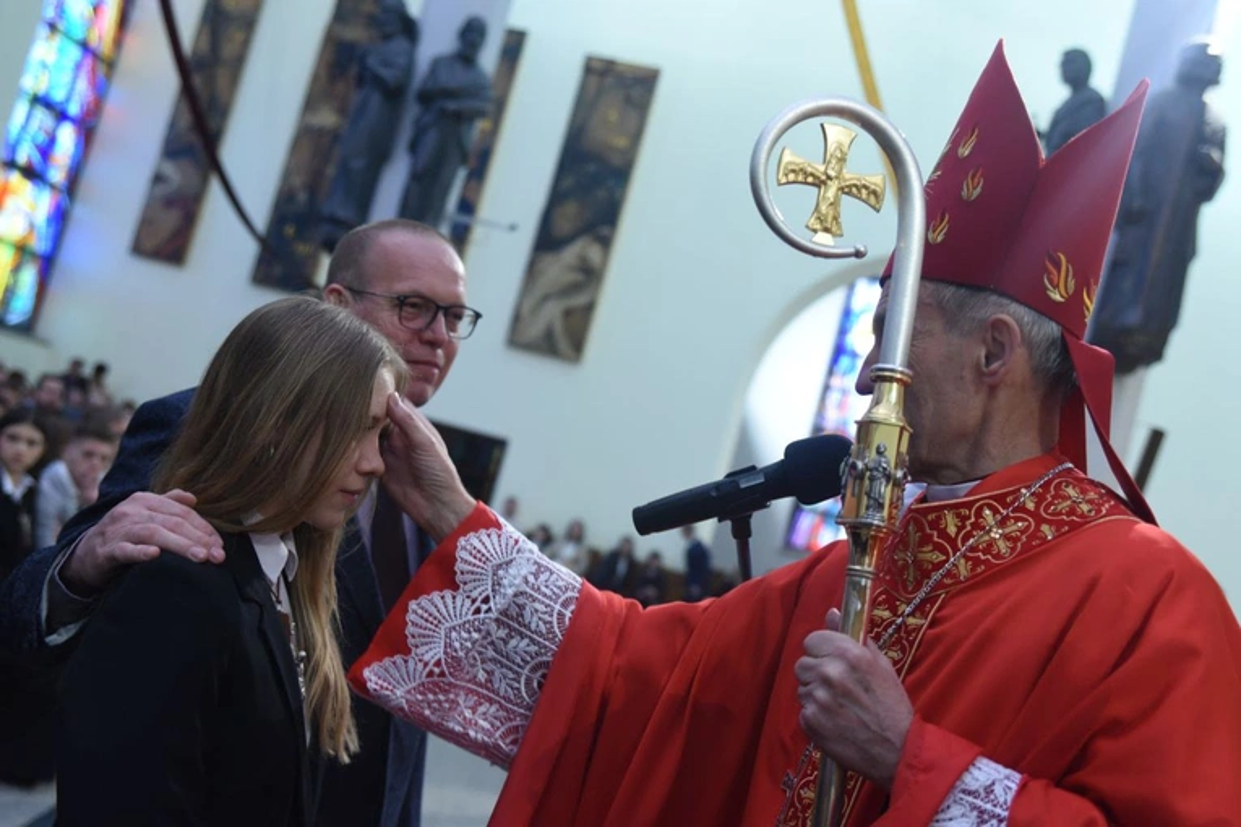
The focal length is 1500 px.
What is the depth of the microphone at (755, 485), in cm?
197.8
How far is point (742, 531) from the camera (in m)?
2.055
